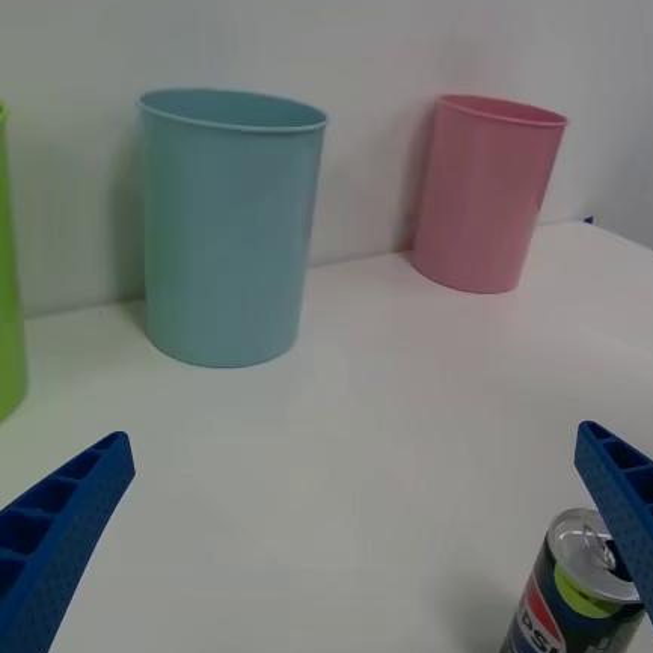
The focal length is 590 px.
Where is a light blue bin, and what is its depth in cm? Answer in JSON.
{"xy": [229, 226], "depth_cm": 48.7}
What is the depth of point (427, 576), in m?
0.38
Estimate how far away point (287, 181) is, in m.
0.49
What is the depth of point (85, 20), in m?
0.50
